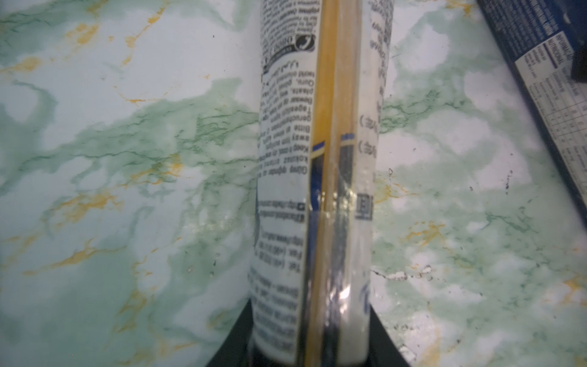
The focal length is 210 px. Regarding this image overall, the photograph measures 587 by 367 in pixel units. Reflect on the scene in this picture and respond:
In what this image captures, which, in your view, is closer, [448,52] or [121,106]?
[121,106]

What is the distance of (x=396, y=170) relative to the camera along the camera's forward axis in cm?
12.0

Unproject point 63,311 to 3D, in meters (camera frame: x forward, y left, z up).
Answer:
(0.095, 0.112, -0.061)

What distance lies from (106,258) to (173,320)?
4.3cm

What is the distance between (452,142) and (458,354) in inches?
4.26

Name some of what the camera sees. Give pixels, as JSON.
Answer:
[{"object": "slim pasta bag", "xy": [317, 159]}]

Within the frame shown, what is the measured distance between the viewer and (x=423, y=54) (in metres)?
0.136

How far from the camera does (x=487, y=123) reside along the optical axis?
0.131m

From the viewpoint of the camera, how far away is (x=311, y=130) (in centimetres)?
6.7

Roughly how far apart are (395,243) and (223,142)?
109mm

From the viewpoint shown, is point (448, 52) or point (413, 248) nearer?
point (413, 248)

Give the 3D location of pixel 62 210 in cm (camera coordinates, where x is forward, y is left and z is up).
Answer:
(10.2, 12.1, -1.9)

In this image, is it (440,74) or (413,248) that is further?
(440,74)

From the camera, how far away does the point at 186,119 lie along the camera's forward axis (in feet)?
0.377

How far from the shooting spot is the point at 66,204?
0.336ft

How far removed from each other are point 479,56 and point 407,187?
0.336ft

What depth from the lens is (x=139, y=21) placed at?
12.2 cm

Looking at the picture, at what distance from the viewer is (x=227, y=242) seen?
106 mm
